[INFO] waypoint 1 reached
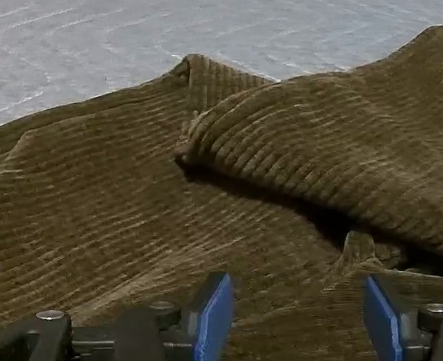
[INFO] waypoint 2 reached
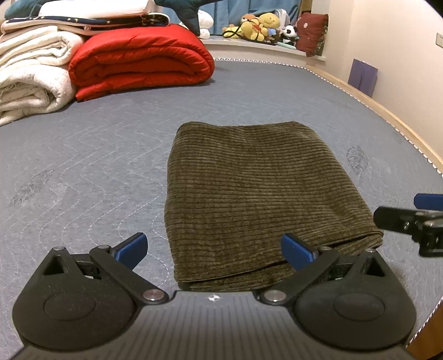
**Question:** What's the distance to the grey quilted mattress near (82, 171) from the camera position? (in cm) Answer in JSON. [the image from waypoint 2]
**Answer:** {"result_cm": 38.8}

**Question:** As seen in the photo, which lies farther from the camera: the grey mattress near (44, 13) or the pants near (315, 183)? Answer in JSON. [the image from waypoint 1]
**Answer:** {"result": "grey mattress"}

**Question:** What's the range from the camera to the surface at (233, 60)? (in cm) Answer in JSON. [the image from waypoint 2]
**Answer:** {"result_cm": 122.1}

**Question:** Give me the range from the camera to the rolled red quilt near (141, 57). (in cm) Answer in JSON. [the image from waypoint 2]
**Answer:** {"result_cm": 64.5}

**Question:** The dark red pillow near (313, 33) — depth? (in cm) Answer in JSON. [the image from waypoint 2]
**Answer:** {"result_cm": 108.5}

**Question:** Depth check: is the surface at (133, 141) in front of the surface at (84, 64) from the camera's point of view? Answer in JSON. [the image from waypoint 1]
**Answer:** {"result": true}

